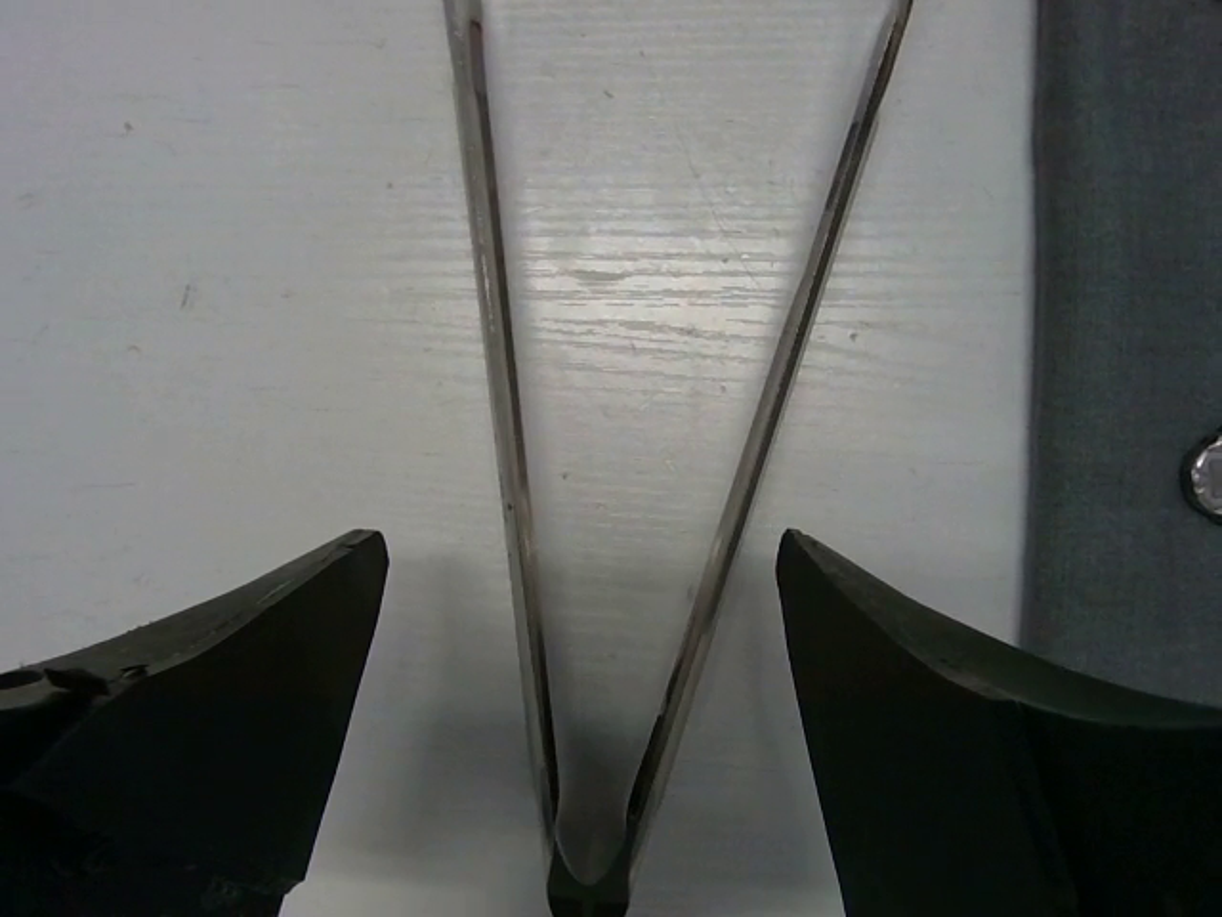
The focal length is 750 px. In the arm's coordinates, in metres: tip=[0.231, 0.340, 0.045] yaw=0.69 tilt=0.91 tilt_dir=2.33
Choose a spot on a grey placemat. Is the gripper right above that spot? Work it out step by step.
Grey placemat: at (1121, 562)
Where the gripper would land: (596, 541)
Offset right in the image ~ 0.119 m
Offset up in the image ~ -0.002 m
Image right, in the arm's axes = (cos(yaw), sin(yaw)) = (cos(0.69), sin(0.69)) = (0.771, 0.637)
Image up, in the arm's axes = (-sin(yaw), cos(yaw)) = (-0.637, 0.771)
Move = offset right * image right + offset up * image up = 0.119 * (0.771, 0.637) + (-0.002) * (-0.637, 0.771) = (0.093, 0.074) m
Target = tip + move = (0.231, 0.340) + (0.093, 0.074) = (0.324, 0.414) m
Length of the move = sqrt(0.093**2 + 0.074**2) = 0.119 m
Lined up (within 0.02 m)? 0.119 >= 0.02, so no
